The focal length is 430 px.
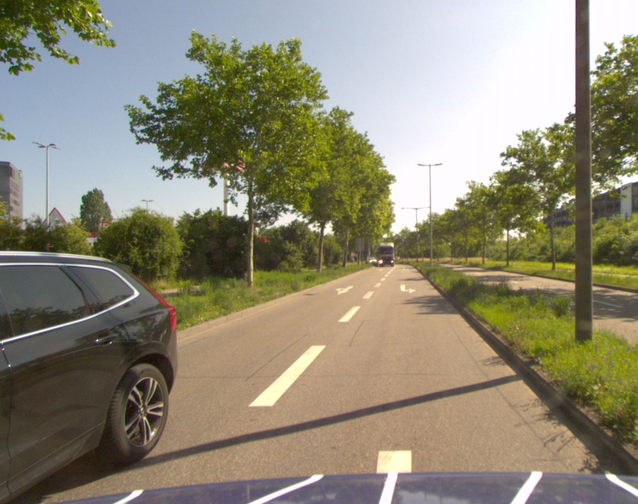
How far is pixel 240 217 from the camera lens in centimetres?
3390

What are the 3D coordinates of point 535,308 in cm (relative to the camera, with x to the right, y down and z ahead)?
(443, 114, 801)

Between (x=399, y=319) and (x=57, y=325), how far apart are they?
28.4 ft

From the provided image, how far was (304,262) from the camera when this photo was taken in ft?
184

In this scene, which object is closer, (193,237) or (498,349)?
(498,349)

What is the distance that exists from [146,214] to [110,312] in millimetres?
21131

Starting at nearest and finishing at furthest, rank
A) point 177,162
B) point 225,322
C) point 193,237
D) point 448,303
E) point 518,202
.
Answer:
point 225,322 → point 448,303 → point 177,162 → point 193,237 → point 518,202

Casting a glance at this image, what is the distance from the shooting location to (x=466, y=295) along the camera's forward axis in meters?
12.3

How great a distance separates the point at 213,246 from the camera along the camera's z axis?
29.8 m

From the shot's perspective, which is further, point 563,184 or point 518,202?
point 518,202

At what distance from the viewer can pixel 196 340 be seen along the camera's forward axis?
9.71 meters

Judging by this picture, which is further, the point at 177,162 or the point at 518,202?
the point at 518,202

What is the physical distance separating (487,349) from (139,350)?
5.49 m

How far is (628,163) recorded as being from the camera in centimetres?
1839

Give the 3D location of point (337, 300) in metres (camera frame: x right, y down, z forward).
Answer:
(0.87, 1.90, 16.65)

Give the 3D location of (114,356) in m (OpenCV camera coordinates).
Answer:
(-1.47, 0.79, 3.50)

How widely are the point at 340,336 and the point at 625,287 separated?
49.6 feet

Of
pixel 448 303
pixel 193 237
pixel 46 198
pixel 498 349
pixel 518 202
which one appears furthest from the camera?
pixel 46 198

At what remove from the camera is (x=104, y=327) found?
3.60 m

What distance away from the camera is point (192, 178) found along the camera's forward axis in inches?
770

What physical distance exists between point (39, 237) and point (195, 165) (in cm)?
625

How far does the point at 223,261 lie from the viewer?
3265cm

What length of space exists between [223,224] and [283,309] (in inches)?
762
